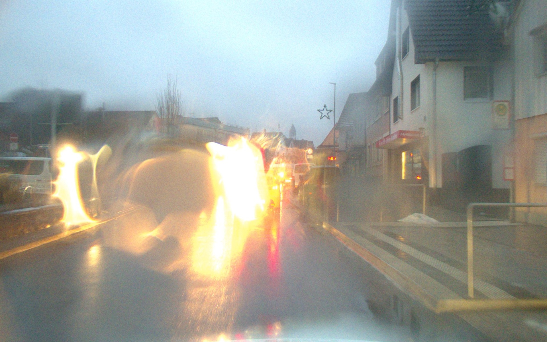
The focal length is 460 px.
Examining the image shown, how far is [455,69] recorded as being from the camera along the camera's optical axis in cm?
1818

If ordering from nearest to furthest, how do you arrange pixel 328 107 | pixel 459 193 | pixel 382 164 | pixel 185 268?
pixel 185 268
pixel 459 193
pixel 382 164
pixel 328 107

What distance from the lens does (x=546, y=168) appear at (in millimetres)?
11771

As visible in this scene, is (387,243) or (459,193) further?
(459,193)

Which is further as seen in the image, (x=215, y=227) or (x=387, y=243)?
(x=215, y=227)

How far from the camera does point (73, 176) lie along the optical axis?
62.5 feet

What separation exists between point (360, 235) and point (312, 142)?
3797cm

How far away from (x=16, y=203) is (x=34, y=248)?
216 centimetres

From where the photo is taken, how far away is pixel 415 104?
2112 centimetres

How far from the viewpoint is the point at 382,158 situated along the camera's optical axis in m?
31.5

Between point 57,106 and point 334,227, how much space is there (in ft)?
37.0

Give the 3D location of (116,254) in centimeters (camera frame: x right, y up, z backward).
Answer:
(-296, -150, -841)

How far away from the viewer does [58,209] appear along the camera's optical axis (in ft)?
39.8

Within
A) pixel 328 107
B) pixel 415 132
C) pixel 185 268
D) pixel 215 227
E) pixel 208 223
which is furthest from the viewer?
pixel 328 107

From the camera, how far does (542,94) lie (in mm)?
11933

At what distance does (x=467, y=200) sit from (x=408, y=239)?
897 centimetres

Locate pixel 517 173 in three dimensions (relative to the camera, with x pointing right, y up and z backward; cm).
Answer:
(650, -14, -1247)

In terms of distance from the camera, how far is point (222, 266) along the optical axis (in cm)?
744

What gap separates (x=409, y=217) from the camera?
13103mm

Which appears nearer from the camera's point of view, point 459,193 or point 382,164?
point 459,193

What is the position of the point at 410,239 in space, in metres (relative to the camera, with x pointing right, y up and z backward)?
(2.71, -1.39, -9.42)

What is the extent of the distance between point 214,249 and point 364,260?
114 inches

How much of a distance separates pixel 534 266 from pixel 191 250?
5866 millimetres
